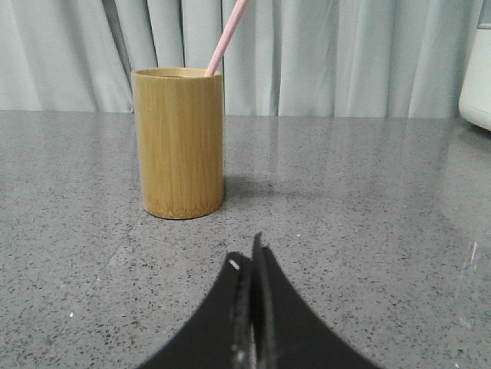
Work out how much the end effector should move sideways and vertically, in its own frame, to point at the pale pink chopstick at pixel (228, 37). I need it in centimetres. left by 1.7 and up by 6.8
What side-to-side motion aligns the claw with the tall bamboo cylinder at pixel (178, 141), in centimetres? left by 6.1
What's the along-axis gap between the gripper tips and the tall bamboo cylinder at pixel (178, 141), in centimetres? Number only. 21.7
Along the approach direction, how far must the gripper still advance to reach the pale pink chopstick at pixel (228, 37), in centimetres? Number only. 23.9
